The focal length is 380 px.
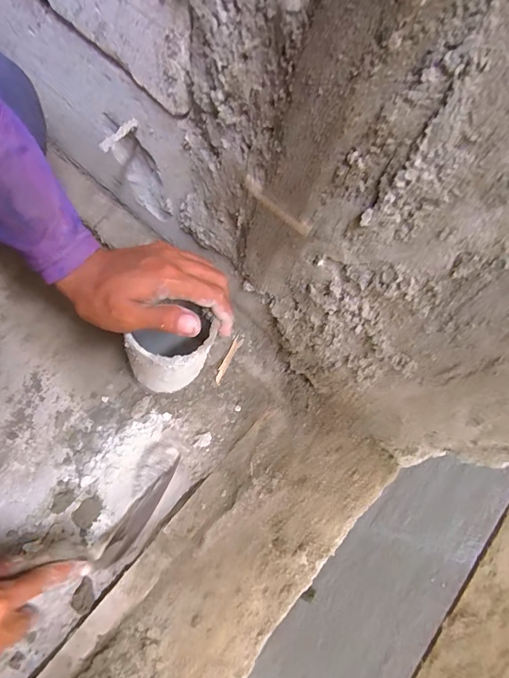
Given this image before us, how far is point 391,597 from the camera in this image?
1781mm

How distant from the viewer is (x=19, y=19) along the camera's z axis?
36.7 centimetres

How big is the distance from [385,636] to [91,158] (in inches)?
82.64

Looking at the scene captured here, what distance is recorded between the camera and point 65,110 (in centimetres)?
43.1

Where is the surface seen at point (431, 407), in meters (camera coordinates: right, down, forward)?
(0.163, 0.065, 0.366)

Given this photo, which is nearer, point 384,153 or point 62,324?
point 384,153

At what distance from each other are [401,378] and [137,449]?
0.316 meters

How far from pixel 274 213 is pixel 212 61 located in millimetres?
102

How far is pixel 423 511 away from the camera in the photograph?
201.3 centimetres

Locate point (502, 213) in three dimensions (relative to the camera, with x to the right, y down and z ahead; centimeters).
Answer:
(12.6, -6.3, 21.1)

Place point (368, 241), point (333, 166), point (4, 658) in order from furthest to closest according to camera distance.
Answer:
point (4, 658) > point (368, 241) > point (333, 166)

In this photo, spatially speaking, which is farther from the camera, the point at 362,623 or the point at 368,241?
the point at 362,623

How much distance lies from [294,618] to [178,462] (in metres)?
2.147

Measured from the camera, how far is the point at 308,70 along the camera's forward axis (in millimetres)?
208

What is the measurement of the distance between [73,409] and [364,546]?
2.116 metres

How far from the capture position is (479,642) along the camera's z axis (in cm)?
41.4

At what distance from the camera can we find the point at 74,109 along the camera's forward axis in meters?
0.418

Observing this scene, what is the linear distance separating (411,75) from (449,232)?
0.087 metres

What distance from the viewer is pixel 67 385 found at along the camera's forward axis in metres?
0.490

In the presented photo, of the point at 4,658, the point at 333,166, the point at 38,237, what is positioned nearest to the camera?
the point at 333,166

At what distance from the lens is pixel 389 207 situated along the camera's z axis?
0.241 meters

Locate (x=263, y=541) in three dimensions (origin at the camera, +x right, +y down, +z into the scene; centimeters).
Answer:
(1.0, 25.5, 46.7)

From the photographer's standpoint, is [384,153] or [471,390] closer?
[384,153]
